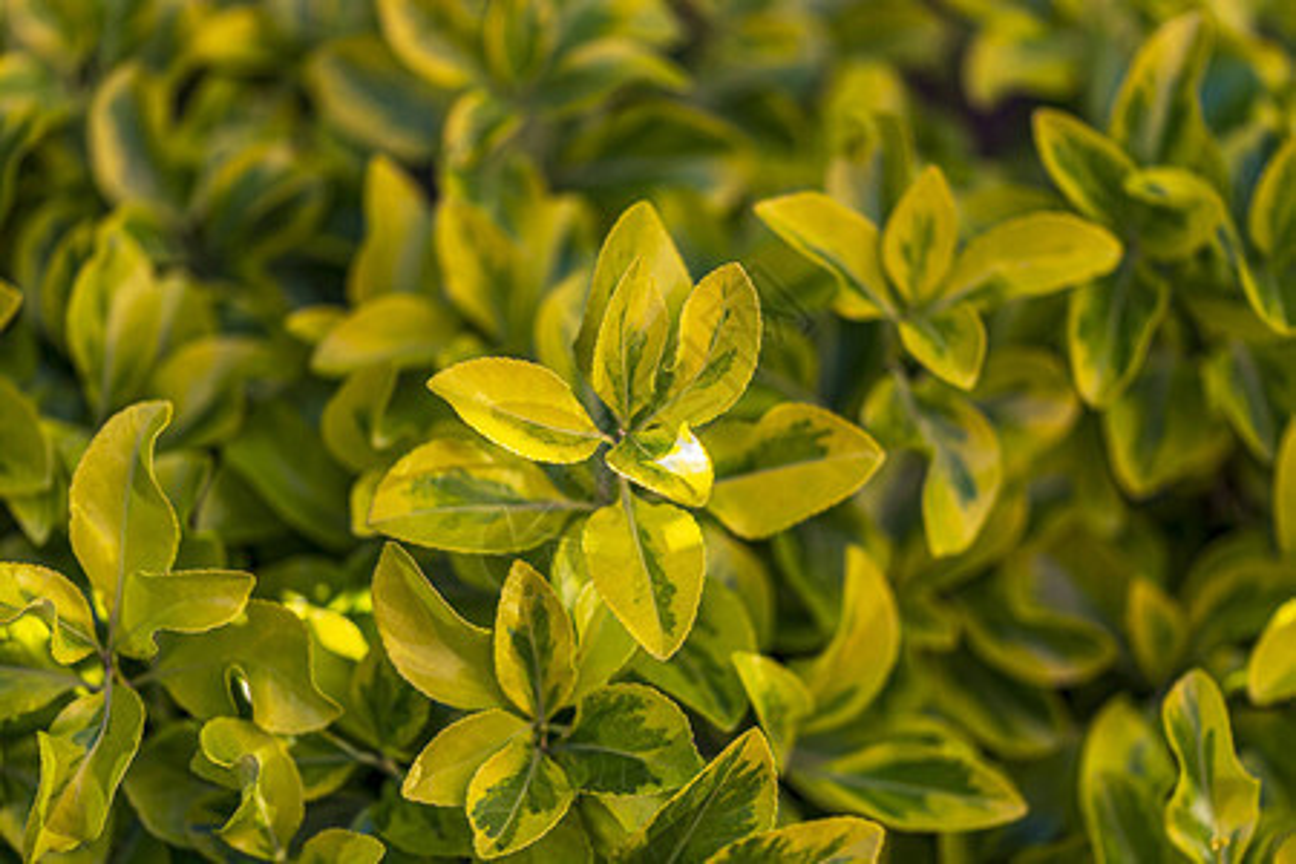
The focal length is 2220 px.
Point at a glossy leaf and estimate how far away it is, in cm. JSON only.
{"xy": [519, 407], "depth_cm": 39.7}
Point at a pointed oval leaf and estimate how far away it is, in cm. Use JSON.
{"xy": [914, 787], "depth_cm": 44.8}
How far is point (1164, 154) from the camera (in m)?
0.49
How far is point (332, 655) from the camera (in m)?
0.42
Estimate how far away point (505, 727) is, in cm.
40.4
